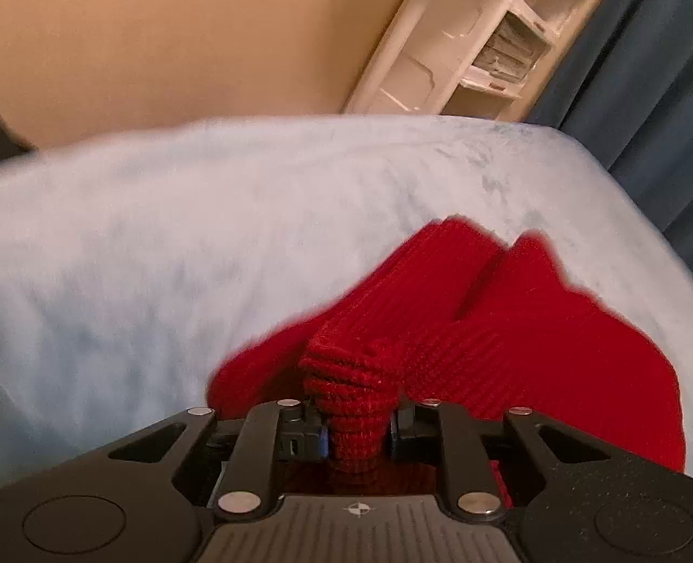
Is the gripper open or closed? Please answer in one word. Closed
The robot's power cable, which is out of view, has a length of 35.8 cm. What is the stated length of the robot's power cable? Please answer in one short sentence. The stated length of the power cable is 35.8 cm.
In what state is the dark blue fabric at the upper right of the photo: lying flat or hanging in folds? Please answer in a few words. Hanging in folds
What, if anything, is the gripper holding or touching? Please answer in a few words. A red ribbed fabric item
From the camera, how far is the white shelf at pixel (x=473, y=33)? 79.5cm.
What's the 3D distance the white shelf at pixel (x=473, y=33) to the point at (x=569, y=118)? 53.1cm.
